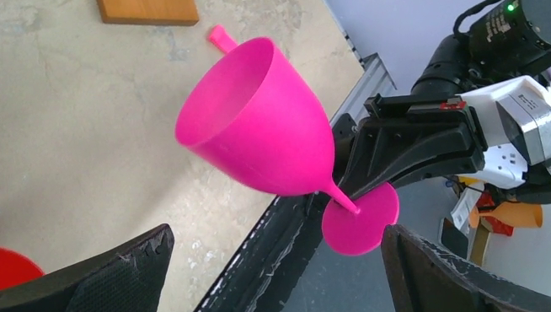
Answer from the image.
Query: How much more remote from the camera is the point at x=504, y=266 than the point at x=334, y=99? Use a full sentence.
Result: With the point at x=334, y=99 set to zero depth, the point at x=504, y=266 sits at 175.2 cm.
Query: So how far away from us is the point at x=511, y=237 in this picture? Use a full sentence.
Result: The point at x=511, y=237 sits 259.3 cm from the camera.
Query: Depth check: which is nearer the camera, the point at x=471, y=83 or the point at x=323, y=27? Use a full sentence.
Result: When the point at x=471, y=83 and the point at x=323, y=27 are compared by distance to the camera, the closer is the point at x=471, y=83.
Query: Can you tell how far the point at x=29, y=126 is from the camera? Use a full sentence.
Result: From the viewpoint of this photo, the point at x=29, y=126 is 38.2 cm away.
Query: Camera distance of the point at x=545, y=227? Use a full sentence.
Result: The distance from the camera to the point at x=545, y=227 is 249.8 cm.
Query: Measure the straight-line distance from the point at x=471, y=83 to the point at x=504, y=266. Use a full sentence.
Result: The distance of the point at x=471, y=83 from the point at x=504, y=266 is about 272.6 cm.
